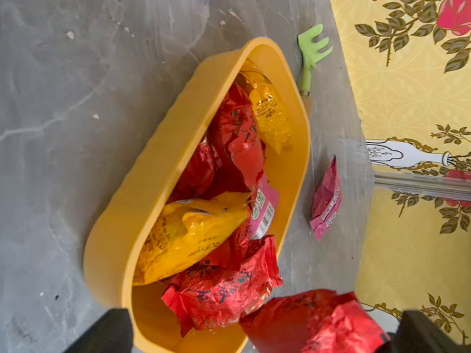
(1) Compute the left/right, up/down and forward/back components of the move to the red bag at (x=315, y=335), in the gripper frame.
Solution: 28 mm to the right; 62 mm down; 40 mm forward
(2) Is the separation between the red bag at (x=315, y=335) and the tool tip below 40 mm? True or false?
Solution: False
